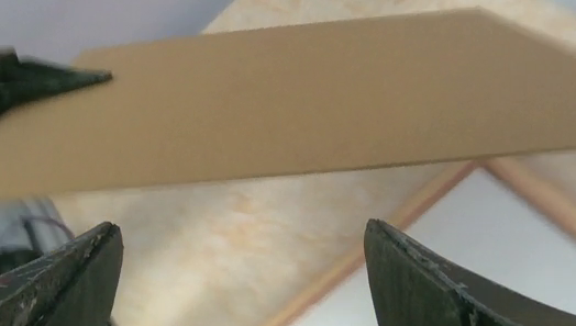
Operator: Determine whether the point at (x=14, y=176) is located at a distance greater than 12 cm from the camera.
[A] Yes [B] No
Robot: A
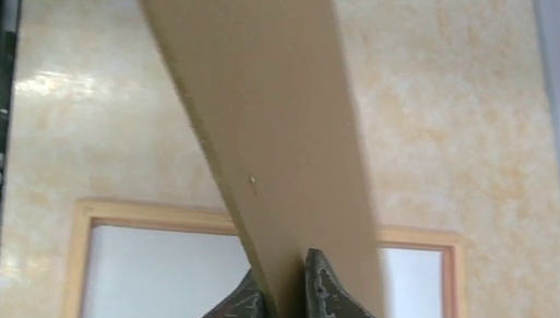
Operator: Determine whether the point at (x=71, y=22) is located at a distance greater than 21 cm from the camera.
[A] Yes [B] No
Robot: A
